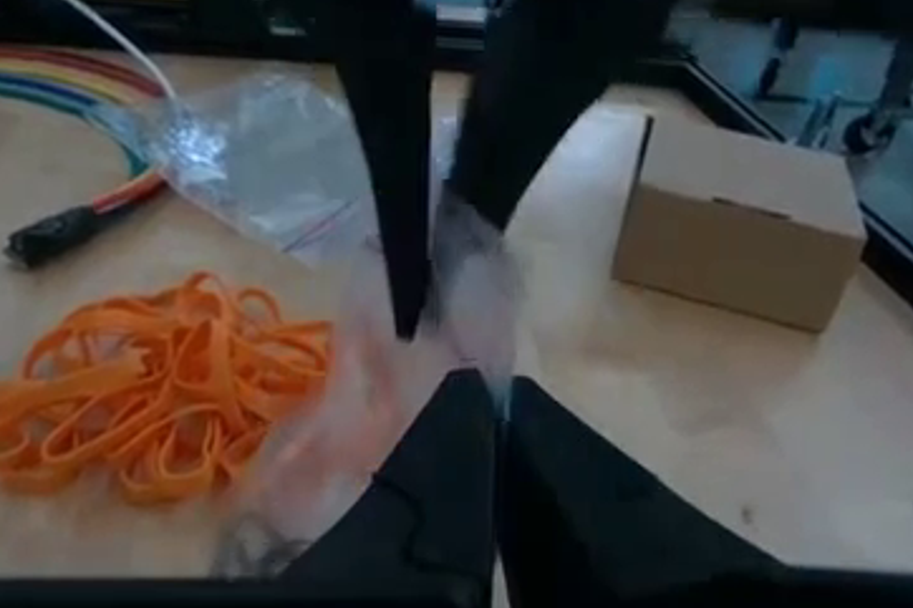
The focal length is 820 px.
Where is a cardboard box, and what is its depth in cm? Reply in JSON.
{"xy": [740, 228], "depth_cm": 37.4}
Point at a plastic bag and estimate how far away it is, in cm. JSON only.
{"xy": [271, 523], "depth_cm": 25.1}
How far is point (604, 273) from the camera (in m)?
0.41
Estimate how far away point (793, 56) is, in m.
3.20
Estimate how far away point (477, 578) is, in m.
0.06
